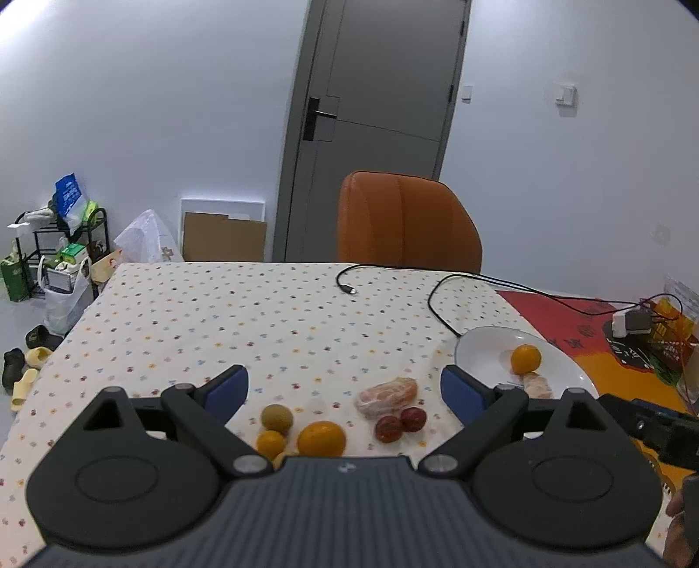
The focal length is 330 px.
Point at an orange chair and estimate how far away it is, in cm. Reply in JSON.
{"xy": [409, 223], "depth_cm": 80.4}
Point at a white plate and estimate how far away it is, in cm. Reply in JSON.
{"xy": [485, 350], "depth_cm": 39.4}
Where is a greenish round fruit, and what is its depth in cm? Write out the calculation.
Location: (276, 417)
Edge pixels: (260, 413), (293, 424)
Span in pixels = √((293 − 260)² + (424 − 413)²) = 35 px
Actual span ≈ 2.9 cm
Depth = focal length × actual span ÷ span in pixels = 330 × 2.9 ÷ 35 = 27.3 cm
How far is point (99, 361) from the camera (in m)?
0.277
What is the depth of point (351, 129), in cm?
156.3
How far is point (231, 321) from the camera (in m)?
0.395
